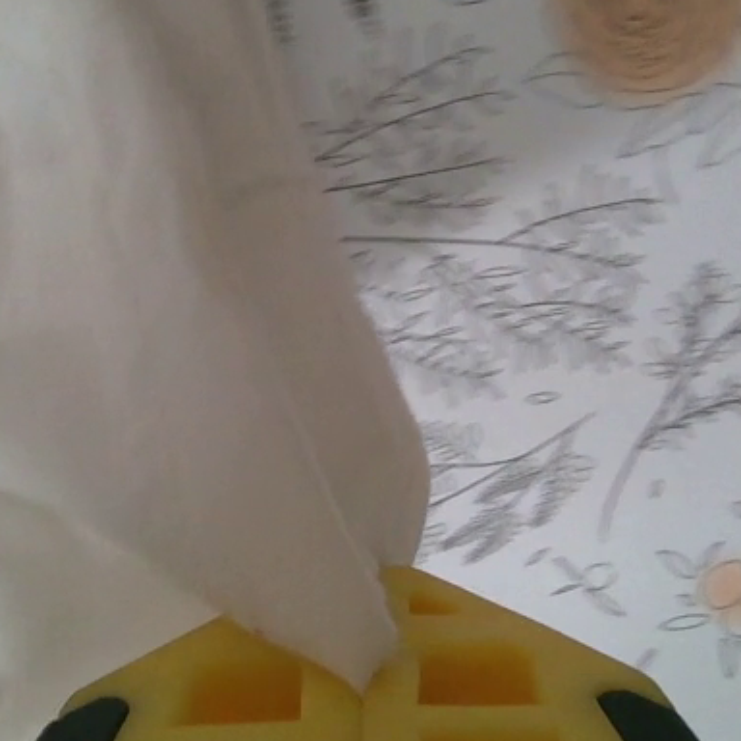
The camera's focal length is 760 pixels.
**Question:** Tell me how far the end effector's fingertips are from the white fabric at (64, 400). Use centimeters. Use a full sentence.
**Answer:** The gap from the gripper tips to the white fabric at (64, 400) is around 8.4 cm.

